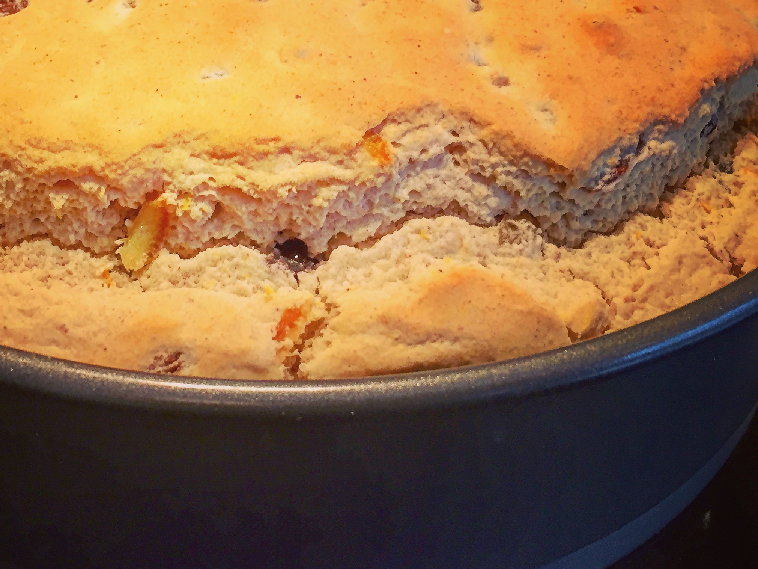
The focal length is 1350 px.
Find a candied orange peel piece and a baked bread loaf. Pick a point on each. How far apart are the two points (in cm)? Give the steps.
Candied orange peel piece: at (145, 234), depth ≈ 25.0 cm
Baked bread loaf: at (280, 79), depth ≈ 25.4 cm
Gap across the image ≈ 3.8 cm
Depth gap = 25.4 - 25.0 = 0.4 cm
Straight-line distance = sqrt(gap across the image^2 + depth gap^2) = sqrt(3.8^2 + 0.4^2) = 3.8 cm
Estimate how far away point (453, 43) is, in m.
0.263
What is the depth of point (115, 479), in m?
0.227
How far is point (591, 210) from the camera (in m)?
0.259
